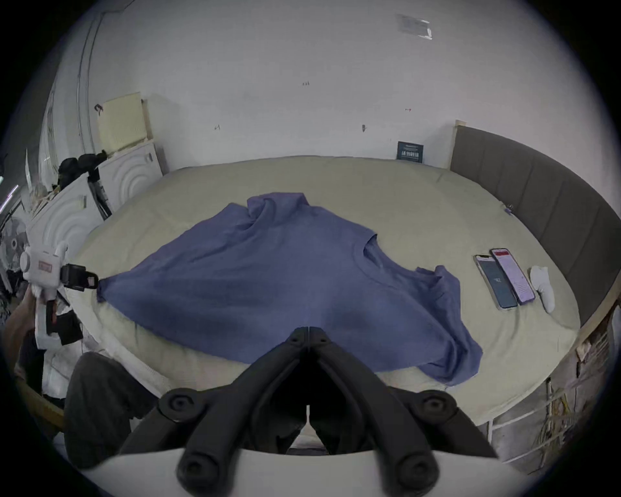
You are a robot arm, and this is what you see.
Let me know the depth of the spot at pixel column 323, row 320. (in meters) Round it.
0.23 m
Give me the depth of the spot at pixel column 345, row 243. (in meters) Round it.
0.33 m
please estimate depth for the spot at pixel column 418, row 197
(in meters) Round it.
0.51 m
